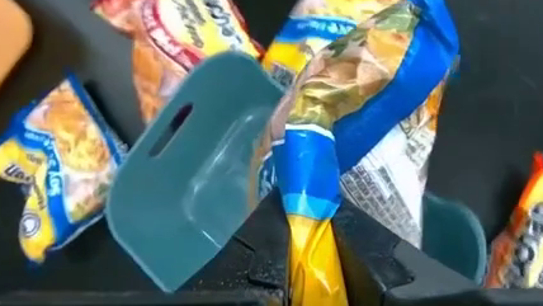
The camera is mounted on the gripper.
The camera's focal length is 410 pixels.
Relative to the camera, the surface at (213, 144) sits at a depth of 0.324 meters.
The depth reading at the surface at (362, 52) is 0.101 meters.
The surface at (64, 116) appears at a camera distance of 0.350 meters.
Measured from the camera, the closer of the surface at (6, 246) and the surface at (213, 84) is the surface at (213, 84).
